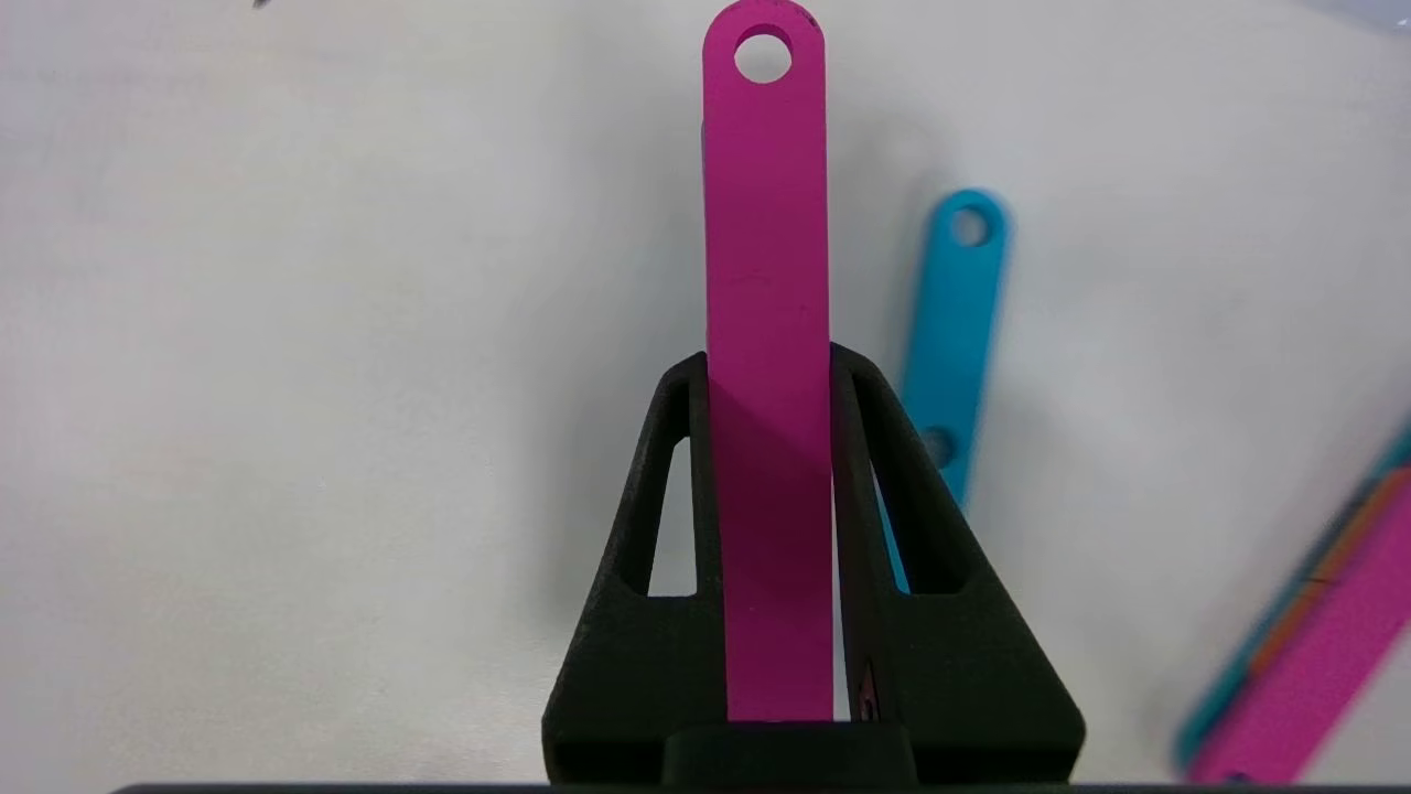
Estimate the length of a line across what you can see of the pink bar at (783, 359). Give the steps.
Physical span: about 2.1 cm
Opposite edges: (706, 361), (830, 359)
Span in pixels = sqrt((830 - 706)^2 + (361 - 359)^2) = 124 px
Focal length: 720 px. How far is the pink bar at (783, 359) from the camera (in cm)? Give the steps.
Depth = focal length * physical span / span in pixels = 720 * 2.1 / 124 = 12.2 cm
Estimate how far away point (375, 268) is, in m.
0.162
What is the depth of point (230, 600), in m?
0.155
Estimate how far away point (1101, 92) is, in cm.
18.1
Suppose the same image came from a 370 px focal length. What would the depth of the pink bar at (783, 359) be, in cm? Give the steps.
Depth = focal length * physical span / span in pixels = 370 * 2.1 / 124 = 6.3 cm
